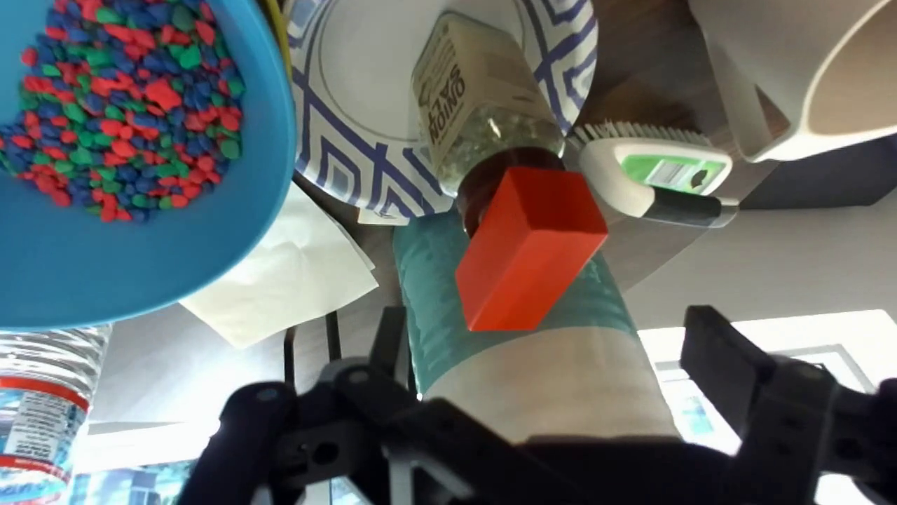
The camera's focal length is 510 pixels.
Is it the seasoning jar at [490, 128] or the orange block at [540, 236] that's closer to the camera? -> orange block
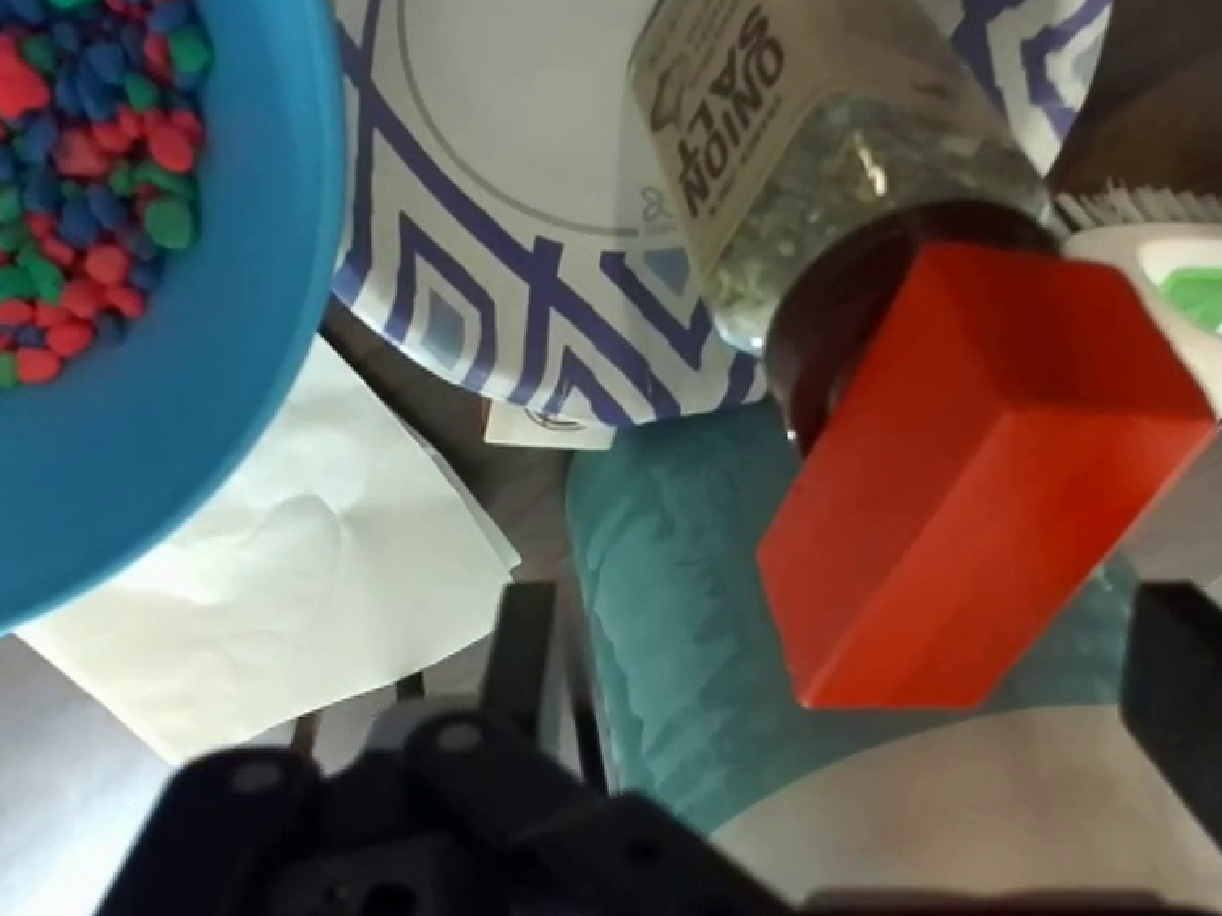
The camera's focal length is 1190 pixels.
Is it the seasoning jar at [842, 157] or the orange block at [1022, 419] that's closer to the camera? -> orange block
